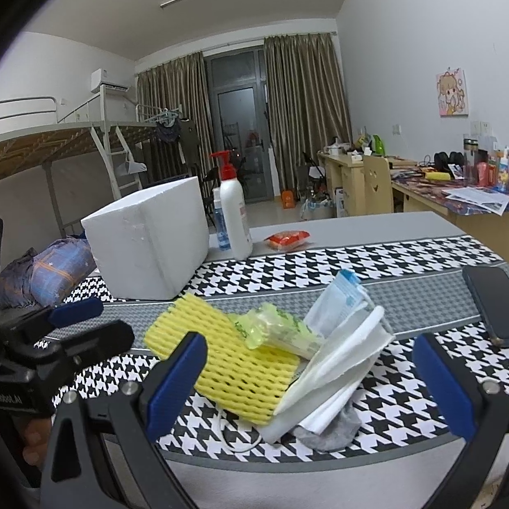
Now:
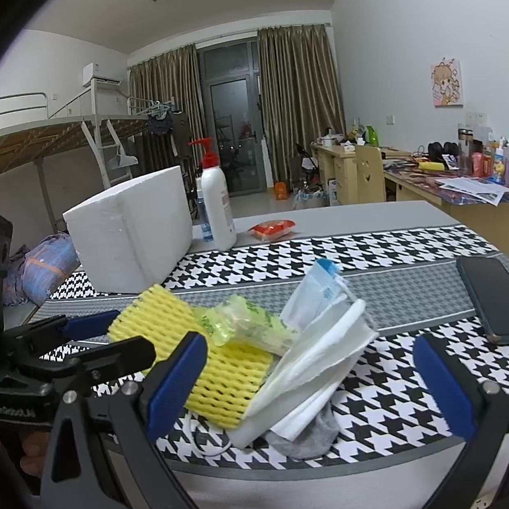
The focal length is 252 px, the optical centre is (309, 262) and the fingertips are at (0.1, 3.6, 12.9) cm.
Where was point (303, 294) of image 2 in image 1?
[326, 301]
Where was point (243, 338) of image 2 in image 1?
[275, 342]
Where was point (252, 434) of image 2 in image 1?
[281, 430]
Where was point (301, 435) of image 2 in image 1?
[327, 429]
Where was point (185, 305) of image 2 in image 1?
[218, 312]
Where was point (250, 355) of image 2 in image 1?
[279, 358]
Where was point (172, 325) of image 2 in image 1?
[207, 330]
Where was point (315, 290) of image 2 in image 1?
[338, 298]
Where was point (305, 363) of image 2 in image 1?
[332, 363]
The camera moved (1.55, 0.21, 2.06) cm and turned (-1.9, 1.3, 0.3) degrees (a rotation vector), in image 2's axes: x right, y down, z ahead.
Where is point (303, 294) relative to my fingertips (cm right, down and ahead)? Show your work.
Same point in image 1: (326, 301)
Lens distortion: small
Without the rotation = (326, 301) rotated by (1.9, -1.3, -0.3) degrees = (320, 292)
Disparity in x = 320 − 303 = 17 px
Pixels from centre = 320 − 309 = 11 px
Depth = (focal length × move right − pixels from centre × move ahead) ÷ disparity = (252 × 1.55 − 11 × 2.06) ÷ 17 = (390.6 − 22.66) ÷ 17 = 367.94 ÷ 17 = 21.6 cm
Right of the camera = (x − centre x) × depth ÷ focal length = (303 − 309) × 21.6 ÷ 252 = -0.5 cm
Down from the camera = (y − centre y) × depth ÷ focal length = (294 − 262) × 21.6 ÷ 252 = 2.7 cm
Offset = (right, down, depth) − fingertips = (-0.5, 2.7, 21.6) − (0.1, 3.6, 12.9) = (-0.6, -0.9, 8.7) cm
Between the fingers? no
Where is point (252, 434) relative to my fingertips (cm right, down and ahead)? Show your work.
Same point in image 1: (281, 430)
Lens distortion: too large to triangulate
Depth by eye ≈ 13.8 cm
Right of the camera ≈ -3.9 cm
Down from the camera ≈ 11.7 cm
Offset = (right, down, depth) − fingertips = (-3.9, 11.7, 13.8) − (0.1, 3.6, 12.9) = (-4.0, 8.1, 0.9) cm
Between the fingers? no
